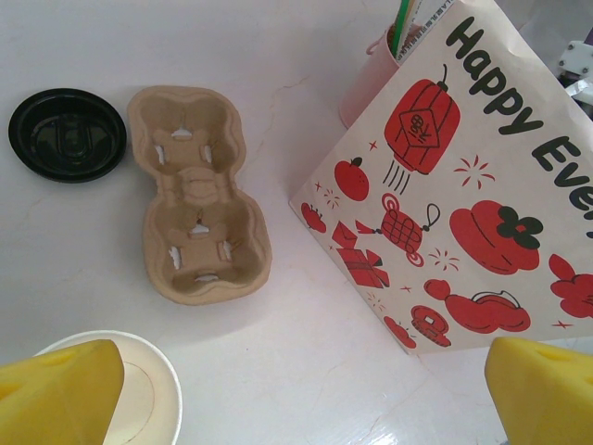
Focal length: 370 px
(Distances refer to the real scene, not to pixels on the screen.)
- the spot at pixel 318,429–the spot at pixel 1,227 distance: 32.0 cm
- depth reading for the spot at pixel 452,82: 21.1 cm
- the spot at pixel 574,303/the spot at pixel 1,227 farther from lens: the spot at pixel 1,227
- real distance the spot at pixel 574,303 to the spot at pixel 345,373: 20.6 cm
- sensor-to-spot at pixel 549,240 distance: 21.0 cm
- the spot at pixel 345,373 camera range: 35.3 cm
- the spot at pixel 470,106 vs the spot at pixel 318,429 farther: the spot at pixel 318,429
